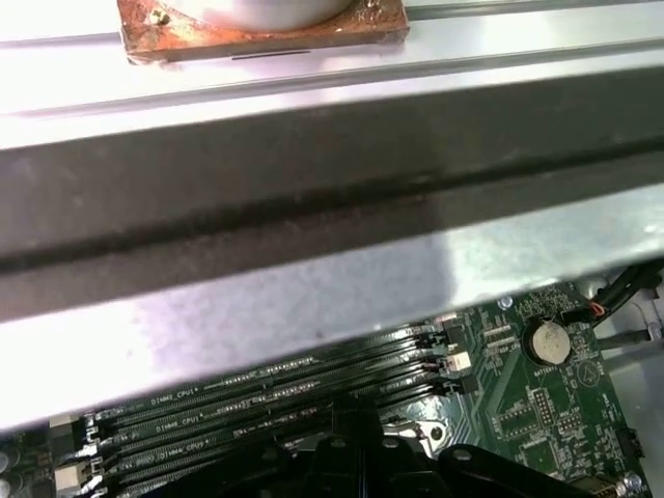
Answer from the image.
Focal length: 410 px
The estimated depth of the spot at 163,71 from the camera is twenty-one centimetres.
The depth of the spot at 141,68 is twenty-one centimetres.
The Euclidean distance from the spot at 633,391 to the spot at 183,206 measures twenty-seven centimetres.
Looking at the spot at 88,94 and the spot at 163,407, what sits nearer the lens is the spot at 163,407.
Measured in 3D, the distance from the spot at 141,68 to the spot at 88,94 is three centimetres.
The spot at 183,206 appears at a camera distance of three centimetres.
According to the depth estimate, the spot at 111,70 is twenty-one centimetres from the camera.
